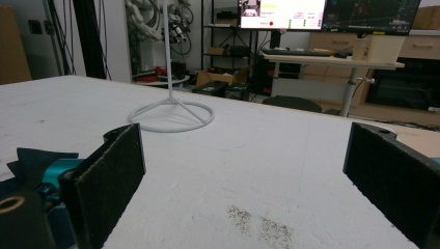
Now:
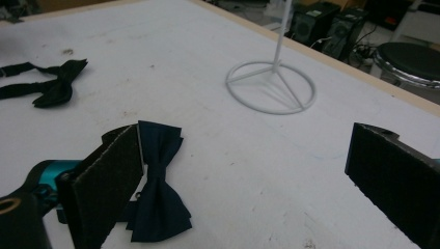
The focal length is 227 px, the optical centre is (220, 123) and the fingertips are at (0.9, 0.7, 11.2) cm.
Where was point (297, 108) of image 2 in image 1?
[199, 123]
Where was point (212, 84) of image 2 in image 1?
[114, 123]
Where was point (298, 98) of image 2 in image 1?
[200, 118]
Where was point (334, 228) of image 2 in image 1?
[252, 191]
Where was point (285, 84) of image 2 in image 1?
[189, 111]
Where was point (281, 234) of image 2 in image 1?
[204, 210]
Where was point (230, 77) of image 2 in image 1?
[133, 115]
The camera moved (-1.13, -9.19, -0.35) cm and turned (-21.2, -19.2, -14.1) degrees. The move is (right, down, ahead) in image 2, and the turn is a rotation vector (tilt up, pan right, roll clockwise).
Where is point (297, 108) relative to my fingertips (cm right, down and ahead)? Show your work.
Same point in image 1: (199, 123)
Lens distortion: small
Without the rotation = (199, 123) rotated by (21.2, 19.2, 14.1) degrees = (290, 38)
Shift in y = 38 - 108 = -70 px
Pixels from centre = 38 - 123 = -85 px
Depth = (focal length * move down - pixels from centre * move ahead) / shift = (227 * (-9.19) - (-85) * (-0.35)) / (-70) = (-2086.13 - 29.75) / (-70) = -2115.88 / (-70) = 30.2 cm
Right of the camera: about 10.4 cm
Down from the camera: about -2.1 cm
Offset = (right, down, depth) - fingertips = (10.4, -2.1, 30.2) - (0.9, 0.7, 11.2) = (9.5, -2.8, 19.0) cm
Is that point where the fingertips would close? no
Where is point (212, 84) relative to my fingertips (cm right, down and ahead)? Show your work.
Same point in image 1: (114, 123)
Lens distortion: small
Without the rotation = (114, 123) rotated by (21.2, 19.2, 14.1) degrees = (205, 22)
Shift in y = 22 - 84 = -62 px
Pixels from centre = 22 - 123 = -101 px
Depth = (focal length * move down - pixels from centre * move ahead) / shift = (227 * (-9.19) - (-101) * (-0.35)) / (-62) = (-2086.13 - 35.35) / (-62) = -2121.48 / (-62) = 34.2 cm
Right of the camera = (x - centre x) * depth / focal length = (212 - 220) * 34.2 / 227 = -1.2 cm
Down from the camera = (y - centre y) * depth / focal length = (84 - 123) * 34.2 / 227 = -5.9 cm
Offset = (right, down, depth) - fingertips = (-1.2, -5.9, 34.2) - (0.9, 0.7, 11.2) = (-2.1, -6.6, 23.0) cm
Is that point where the fingertips would close? no
